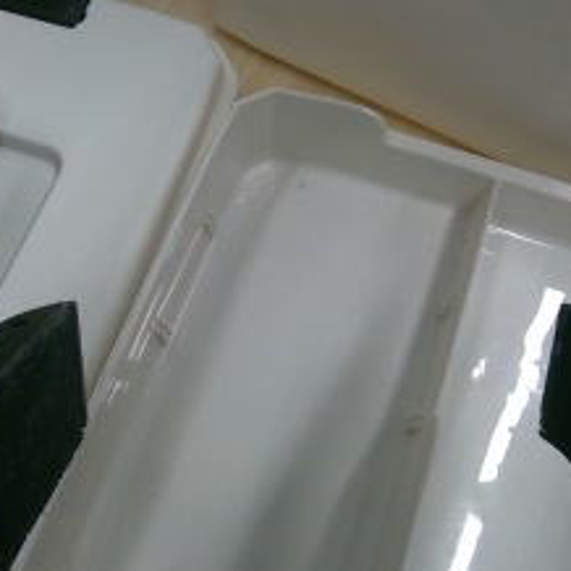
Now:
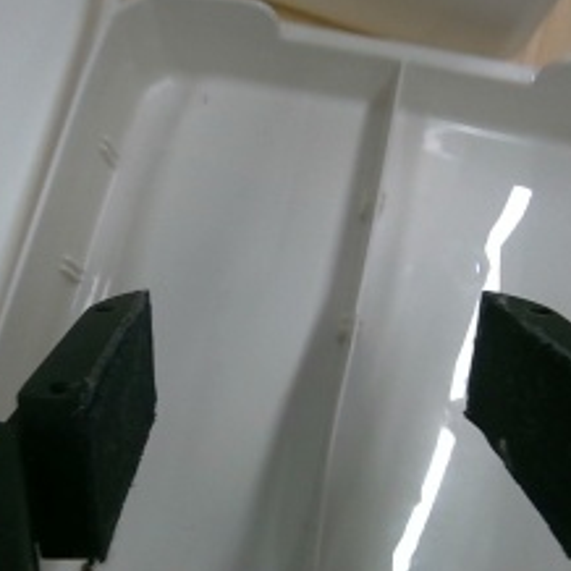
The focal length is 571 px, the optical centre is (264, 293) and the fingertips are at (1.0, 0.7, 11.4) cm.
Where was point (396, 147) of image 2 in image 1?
[479, 254]
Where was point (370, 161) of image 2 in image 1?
[453, 264]
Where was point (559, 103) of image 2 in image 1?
out of view
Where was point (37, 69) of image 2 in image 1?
[160, 146]
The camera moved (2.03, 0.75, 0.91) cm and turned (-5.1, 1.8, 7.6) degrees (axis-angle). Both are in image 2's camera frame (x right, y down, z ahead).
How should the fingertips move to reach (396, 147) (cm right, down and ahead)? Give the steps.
Same point in image 1: (479, 254)
Lens distortion: small
Without the rotation = (479, 254) rotated by (5.1, -1.8, -7.6) degrees = (451, 176)
Shift in x = 451 - 396 = 55 px
Pixels from centre = 451 - 264 = 187 px
Depth = (focal length · move right - pixels from centre · move ahead) / shift = (571 · 2.03 - 187 · 0.91) / 55 = (1159.13 - 170.17) / 55 = 988.96 / 55 = 18.0 cm
Right of the camera = (x - centre x) · depth / focal length = (396 - 264) · 18.0 / 571 = 4.2 cm
Down from the camera = (y - centre y) · depth / focal length = (147 - 293) · 18.0 / 571 = -4.6 cm
Offset = (right, down, depth) - fingertips = (4.2, -4.6, 18.0) - (1.0, 0.7, 11.4) = (3.2, -5.3, 6.6) cm
Between the fingers? no
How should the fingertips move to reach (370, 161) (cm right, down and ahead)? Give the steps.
Same point in image 1: (453, 264)
Lens distortion: small
Without the rotation = (453, 264) rotated by (5.1, -1.8, -7.6) degrees = (426, 190)
Shift in x = 426 - 370 = 56 px
Pixels from centre = 426 - 264 = 162 px
Depth = (focal length · move right - pixels from centre · move ahead) / shift = (571 · 2.03 - 162 · 0.91) / 56 = (1159.13 - 147.42) / 56 = 1011.71 / 56 = 18.1 cm
Right of the camera = (x - centre x) · depth / focal length = (370 - 264) · 18.1 / 571 = 3.4 cm
Down from the camera = (y - centre y) · depth / focal length = (161 - 293) · 18.1 / 571 = -4.2 cm
Offset = (right, down, depth) - fingertips = (3.4, -4.2, 18.1) - (1.0, 0.7, 11.4) = (2.4, -4.9, 6.7) cm
Between the fingers? no
